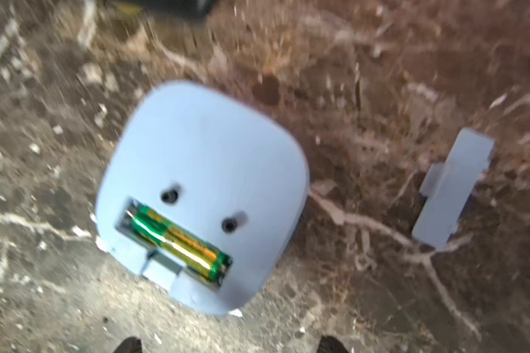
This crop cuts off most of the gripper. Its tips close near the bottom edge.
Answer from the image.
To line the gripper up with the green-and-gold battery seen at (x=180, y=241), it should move 0.022 m left and 0.011 m up.
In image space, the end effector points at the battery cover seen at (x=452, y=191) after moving up.
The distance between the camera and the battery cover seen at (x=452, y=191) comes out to 0.144 m.
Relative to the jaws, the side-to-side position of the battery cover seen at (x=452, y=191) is 0.113 m right.
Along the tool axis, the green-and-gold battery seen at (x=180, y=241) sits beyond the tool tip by 0.041 m.
